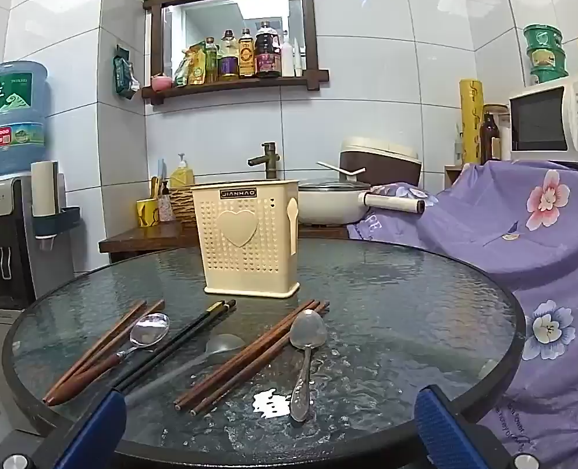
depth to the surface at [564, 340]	50.5 centimetres
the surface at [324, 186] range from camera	105.9 centimetres
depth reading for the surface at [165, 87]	134.4 centimetres
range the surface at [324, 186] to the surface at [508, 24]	103.2 centimetres
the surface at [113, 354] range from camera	30.5 centimetres
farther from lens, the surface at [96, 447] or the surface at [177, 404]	The surface at [177, 404]
